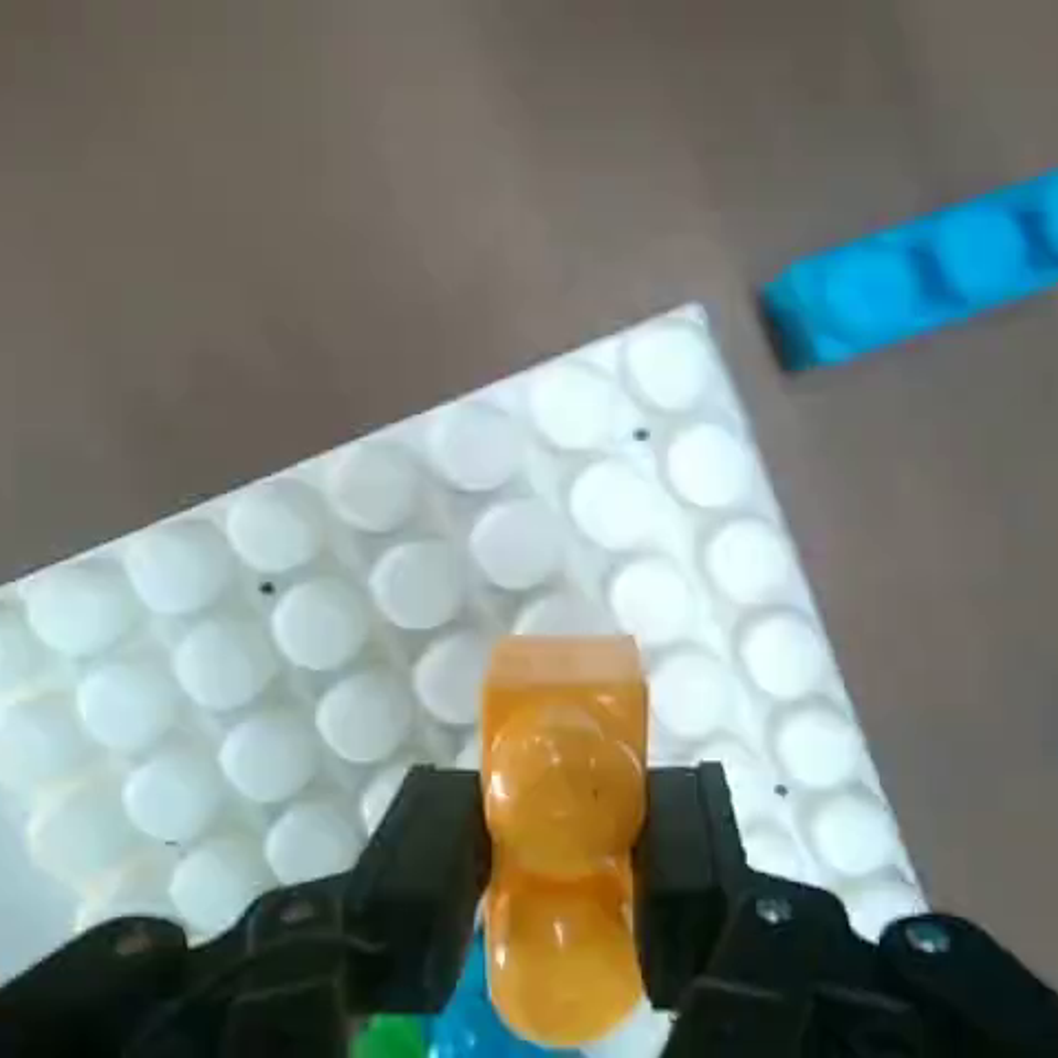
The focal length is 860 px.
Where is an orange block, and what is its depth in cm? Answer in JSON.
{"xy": [563, 699], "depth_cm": 12.9}
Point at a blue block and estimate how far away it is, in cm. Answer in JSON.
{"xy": [935, 270], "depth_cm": 23.6}
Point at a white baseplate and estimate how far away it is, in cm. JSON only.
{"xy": [206, 695], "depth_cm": 25.3}
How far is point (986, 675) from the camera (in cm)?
30.3
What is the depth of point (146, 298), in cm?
27.0
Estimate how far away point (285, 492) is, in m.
0.25
